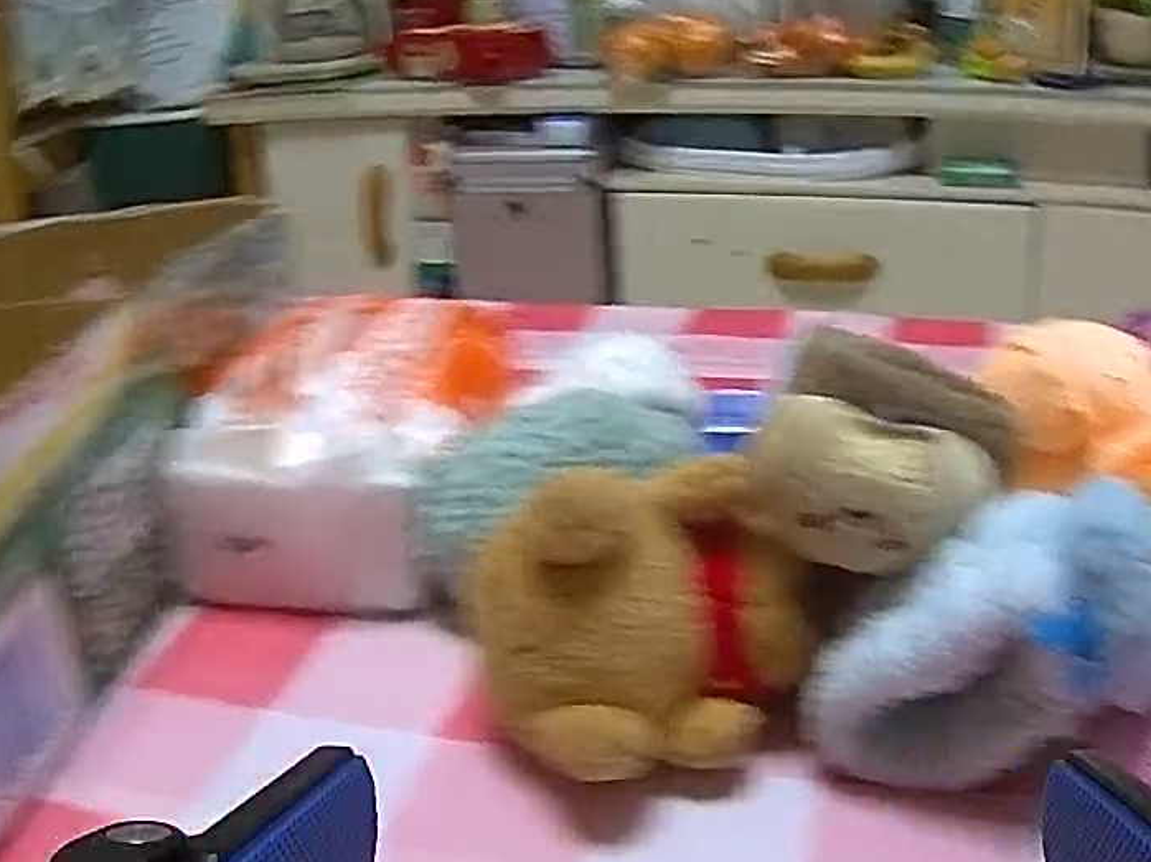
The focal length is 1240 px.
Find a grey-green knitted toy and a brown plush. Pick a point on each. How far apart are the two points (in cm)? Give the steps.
Grey-green knitted toy: pixel (586, 429), depth ≈ 28.5 cm
Brown plush: pixel (632, 613), depth ≈ 22.0 cm
Difference in the image plane ≈ 3.9 cm
Depth difference = 28.5 − 22.0 = 6.5 cm
Total distance = √(difference in the image plane² + depth difference²) = √(3.9² + 6.5²) = 7.6 cm
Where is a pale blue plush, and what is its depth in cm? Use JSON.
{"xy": [1052, 613], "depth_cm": 20.4}
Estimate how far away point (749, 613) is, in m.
0.232
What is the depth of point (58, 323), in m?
0.376
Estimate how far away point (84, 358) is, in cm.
23.6
